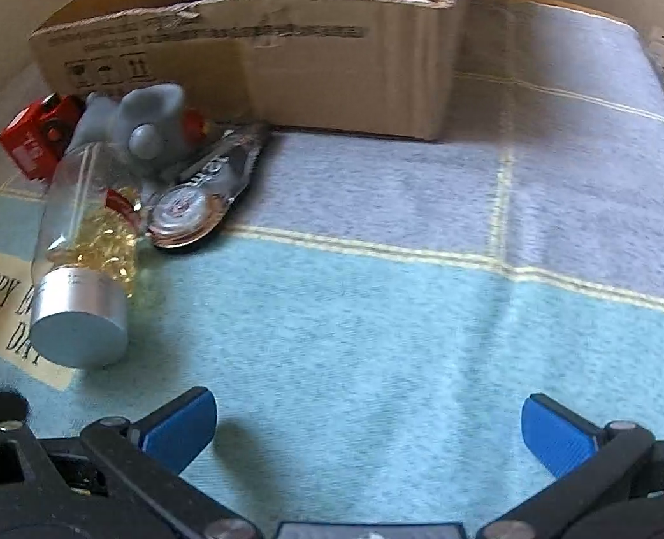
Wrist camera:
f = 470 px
**Does the gap between the lens and the point at [354, 104] exceed 42 cm?
[1] No
[2] Yes**
[1] No

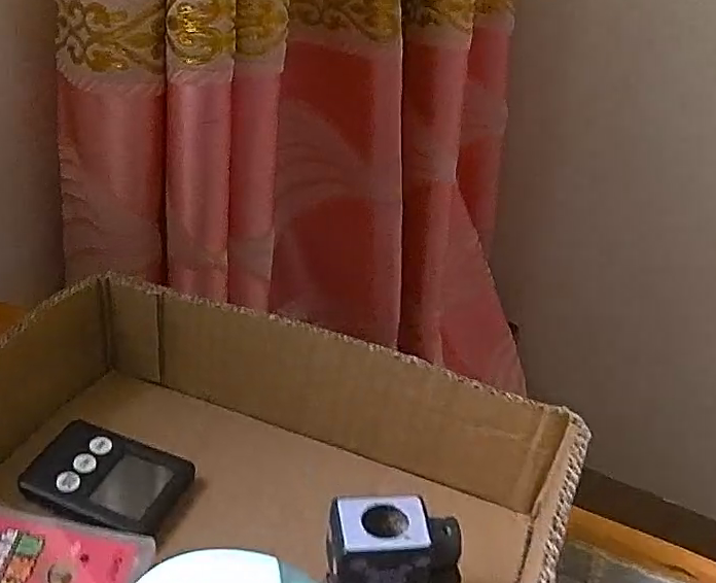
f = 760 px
**Does the gap between the lens and the point at [299, 412] exceed 20 cm?
[1] No
[2] Yes**
[2] Yes

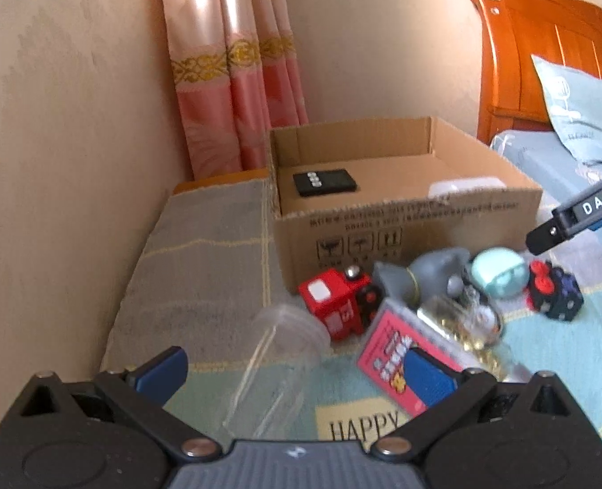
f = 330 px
**Does the gap between the lens and the point at [356, 297] exceed 10 cm?
[1] No
[2] Yes**
[2] Yes

